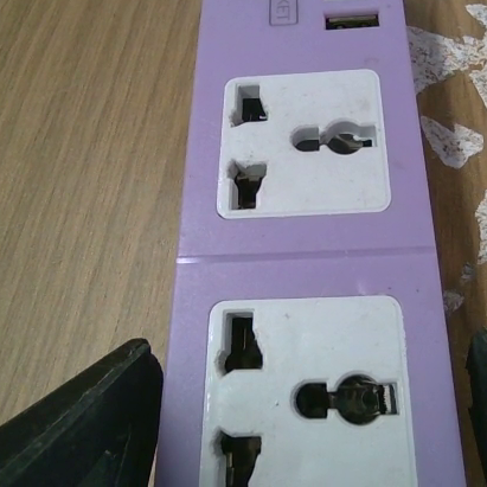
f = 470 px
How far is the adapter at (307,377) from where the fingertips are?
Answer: 1.9 centimetres
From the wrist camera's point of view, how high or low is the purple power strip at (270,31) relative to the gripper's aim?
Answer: up 6.0 centimetres
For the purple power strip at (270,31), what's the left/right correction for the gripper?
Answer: left 1.0 centimetres
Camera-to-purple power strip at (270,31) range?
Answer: 10.8 centimetres
